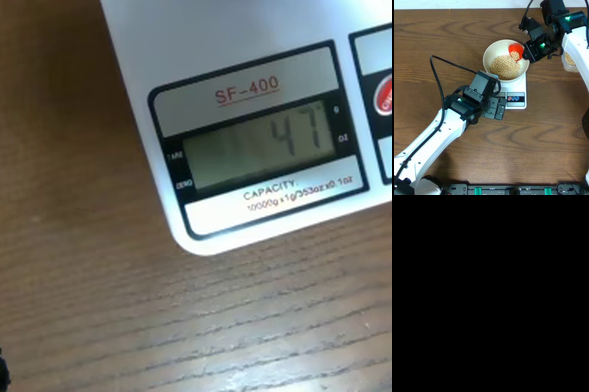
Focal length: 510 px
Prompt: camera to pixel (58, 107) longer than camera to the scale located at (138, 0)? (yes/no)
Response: Yes

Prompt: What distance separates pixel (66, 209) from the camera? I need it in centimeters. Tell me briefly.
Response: Relative to the camera, pixel (66, 209) sits at a depth of 19.5 centimeters.

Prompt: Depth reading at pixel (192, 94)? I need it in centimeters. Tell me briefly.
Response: The depth of pixel (192, 94) is 17.3 centimeters.

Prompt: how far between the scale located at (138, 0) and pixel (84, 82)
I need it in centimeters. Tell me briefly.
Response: A straight line from the scale located at (138, 0) to pixel (84, 82) would be 4.0 centimeters long.

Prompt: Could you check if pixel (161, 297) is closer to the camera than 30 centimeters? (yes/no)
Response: Yes

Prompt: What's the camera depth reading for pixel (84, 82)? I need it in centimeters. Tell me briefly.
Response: The depth of pixel (84, 82) is 19.4 centimeters.

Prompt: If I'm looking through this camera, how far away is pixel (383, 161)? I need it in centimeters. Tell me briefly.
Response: The estimated depth of pixel (383, 161) from the camera is 17.7 centimeters.

